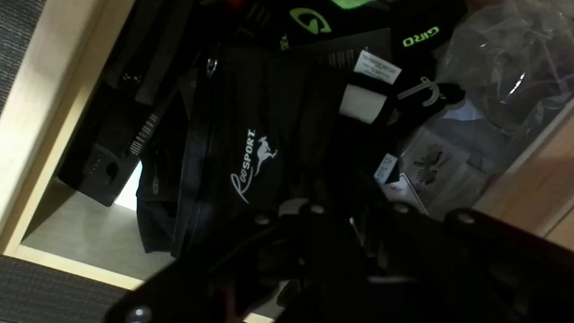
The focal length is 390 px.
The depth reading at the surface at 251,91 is 26.6 cm.
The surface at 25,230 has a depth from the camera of 24.9 cm.
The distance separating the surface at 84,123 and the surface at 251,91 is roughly 13.7 cm.
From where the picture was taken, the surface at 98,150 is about 29.6 cm away.
